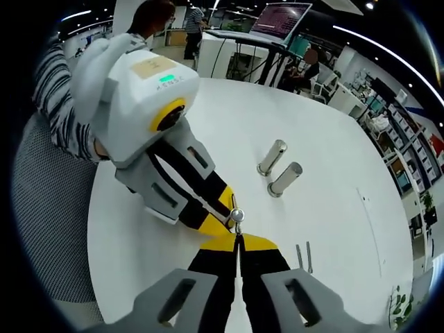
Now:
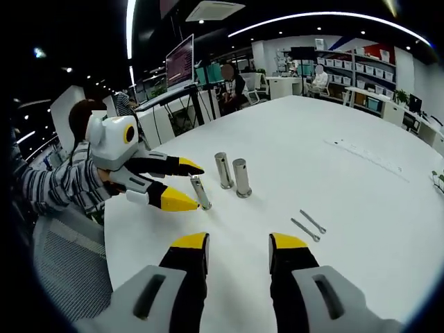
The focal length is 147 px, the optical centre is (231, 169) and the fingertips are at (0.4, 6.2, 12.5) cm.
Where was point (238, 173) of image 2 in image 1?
[285, 174]
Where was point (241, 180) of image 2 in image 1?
[282, 181]
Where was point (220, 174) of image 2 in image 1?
[266, 157]
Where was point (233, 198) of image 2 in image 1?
[263, 189]
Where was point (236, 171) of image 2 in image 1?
[286, 171]
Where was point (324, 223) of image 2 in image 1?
[314, 265]
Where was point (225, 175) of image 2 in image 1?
[271, 162]
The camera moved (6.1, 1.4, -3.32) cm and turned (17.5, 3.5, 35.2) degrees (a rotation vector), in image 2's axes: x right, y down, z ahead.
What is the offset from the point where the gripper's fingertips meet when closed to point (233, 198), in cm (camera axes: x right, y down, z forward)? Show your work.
Match in image 1: (263, 189)
Lens distortion: small
Corrected for the turn = (263, 189) rotated by (-17.5, -3.5, -35.2) degrees = (276, 213)
Disparity in x = 276 − 233 = 43 px
Pixels from centre = 276 − 231 = 45 px
Depth = (focal length × move right − pixels from centre × move ahead) / disparity = (147 × 6.1 − 45 × (-3.32)) / 43 = (896.7 − (-149.4)) / 43 = 1046.1 / 43 = 24.3 cm
Right of the camera = (x − centre x) × depth / focal length = (233 − 231) × 24.3 / 147 = 0.3 cm
Down from the camera = (y − centre y) × depth / focal length = (198 − 169) × 24.3 / 147 = 4.8 cm
Offset = (right, down, depth) − fingertips = (0.3, 4.8, 24.3) − (0.4, 6.2, 12.5) = (-0.1, -1.4, 11.8) cm
Between the fingers? no
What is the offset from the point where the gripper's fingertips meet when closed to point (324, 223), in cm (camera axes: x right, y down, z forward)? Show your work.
Match in image 1: (314, 265)
Lens distortion: too large to triangulate
Estimated depth ≈ 16.9 cm
Right of the camera ≈ 13.3 cm
Down from the camera ≈ 7.7 cm
Offset = (right, down, depth) − fingertips = (13.3, 7.7, 16.9) − (0.4, 6.2, 12.5) = (12.9, 1.5, 4.4) cm
Between the fingers? no
